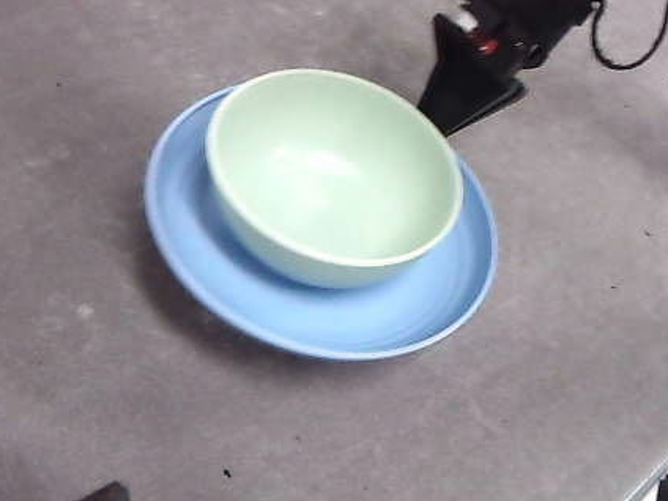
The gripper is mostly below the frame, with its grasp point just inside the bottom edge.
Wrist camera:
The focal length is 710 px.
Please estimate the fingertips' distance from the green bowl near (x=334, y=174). The gap is 0.378 m.
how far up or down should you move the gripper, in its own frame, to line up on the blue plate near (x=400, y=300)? Move the gripper 0.071 m down.
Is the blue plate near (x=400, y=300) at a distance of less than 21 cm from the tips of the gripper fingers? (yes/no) no
